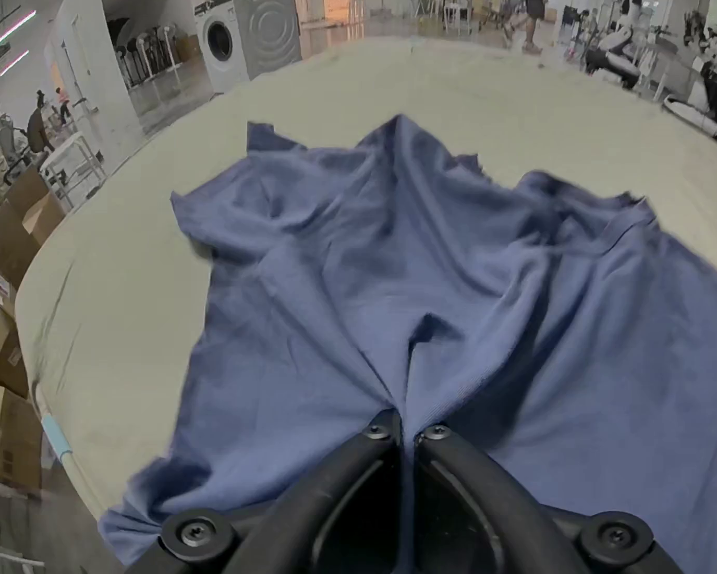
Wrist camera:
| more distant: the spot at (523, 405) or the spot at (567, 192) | The spot at (567, 192) |
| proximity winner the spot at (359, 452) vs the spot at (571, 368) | The spot at (359, 452) |
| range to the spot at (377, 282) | 193 millimeters |
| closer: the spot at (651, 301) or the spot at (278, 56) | The spot at (651, 301) |
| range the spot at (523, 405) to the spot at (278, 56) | 2558 millimeters |
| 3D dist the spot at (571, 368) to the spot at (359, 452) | 132 millimeters |
